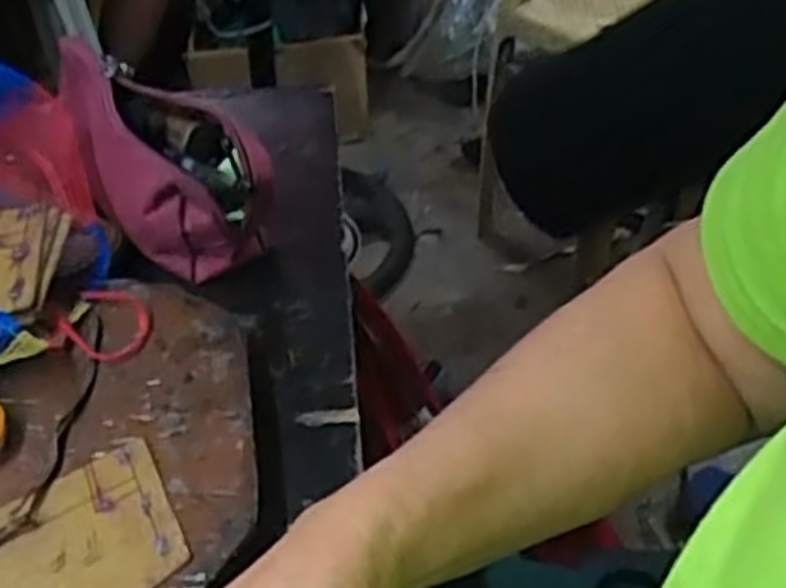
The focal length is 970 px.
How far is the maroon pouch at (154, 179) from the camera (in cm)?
59.8
